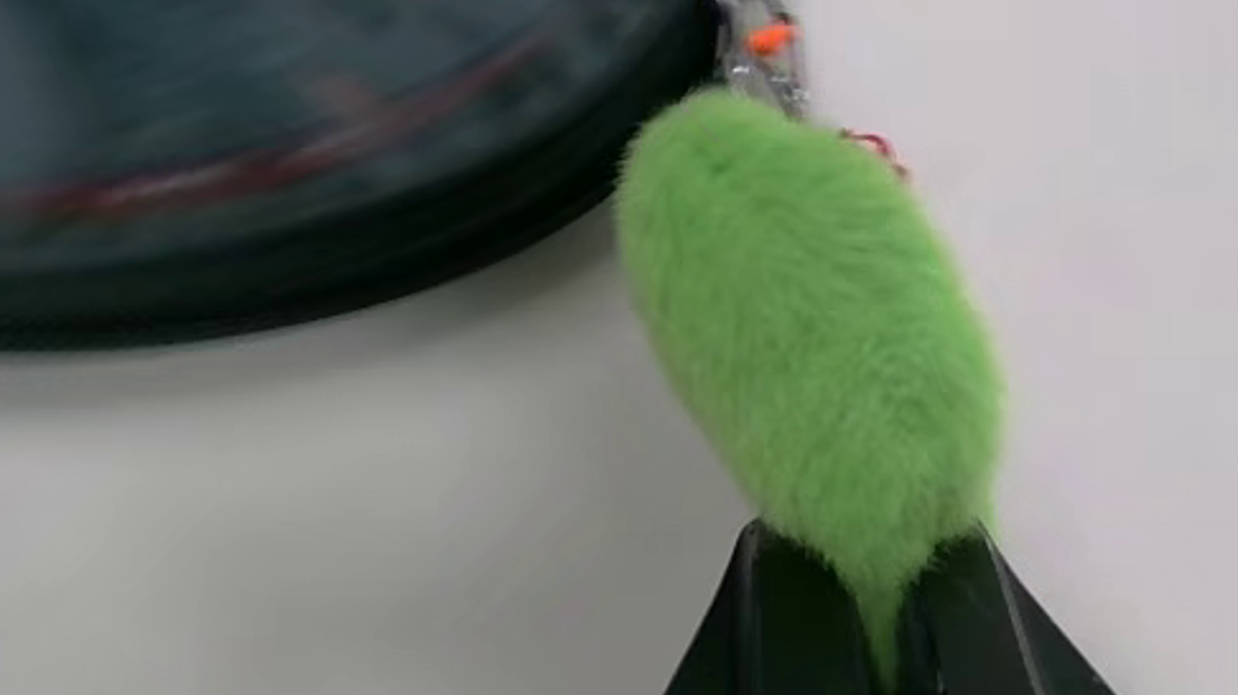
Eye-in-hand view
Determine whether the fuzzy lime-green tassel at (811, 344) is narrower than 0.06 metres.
yep
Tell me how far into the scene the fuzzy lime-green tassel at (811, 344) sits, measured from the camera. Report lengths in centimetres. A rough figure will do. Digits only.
8
